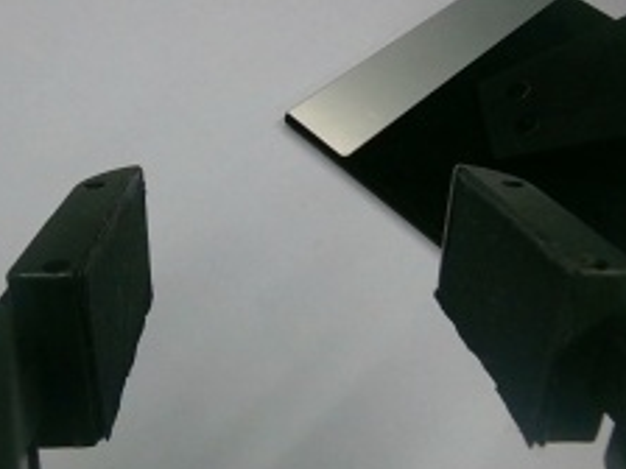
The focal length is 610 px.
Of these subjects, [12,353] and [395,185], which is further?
[395,185]

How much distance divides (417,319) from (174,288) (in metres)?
0.07

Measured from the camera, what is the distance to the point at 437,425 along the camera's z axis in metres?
0.17

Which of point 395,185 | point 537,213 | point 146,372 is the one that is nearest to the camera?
point 537,213

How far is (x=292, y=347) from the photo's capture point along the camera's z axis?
17.7 centimetres

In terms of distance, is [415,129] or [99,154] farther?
[415,129]

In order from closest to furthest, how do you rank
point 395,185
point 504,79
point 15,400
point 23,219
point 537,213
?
point 15,400 < point 537,213 < point 23,219 < point 395,185 < point 504,79

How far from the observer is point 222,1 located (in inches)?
10.26

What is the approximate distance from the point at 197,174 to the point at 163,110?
0.03 metres

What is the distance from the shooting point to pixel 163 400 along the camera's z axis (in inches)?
6.37

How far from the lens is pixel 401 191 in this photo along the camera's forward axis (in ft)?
0.70

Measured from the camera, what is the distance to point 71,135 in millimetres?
208

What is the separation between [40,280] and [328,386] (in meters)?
0.11

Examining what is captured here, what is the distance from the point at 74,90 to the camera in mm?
220

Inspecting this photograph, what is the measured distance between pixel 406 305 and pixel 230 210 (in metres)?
0.07

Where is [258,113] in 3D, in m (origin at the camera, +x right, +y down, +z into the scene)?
(-0.021, -0.046, 0.228)

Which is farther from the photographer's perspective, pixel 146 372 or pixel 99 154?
pixel 99 154

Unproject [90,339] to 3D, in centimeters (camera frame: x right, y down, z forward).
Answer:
(-2.9, 1.4, 7.7)

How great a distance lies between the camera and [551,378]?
0.283ft

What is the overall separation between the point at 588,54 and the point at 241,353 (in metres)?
0.15

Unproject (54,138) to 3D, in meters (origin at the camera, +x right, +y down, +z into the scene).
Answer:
(-0.091, -0.034, 0.206)

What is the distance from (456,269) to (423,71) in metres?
0.16

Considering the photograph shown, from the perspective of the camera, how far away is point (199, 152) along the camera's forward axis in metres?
0.21
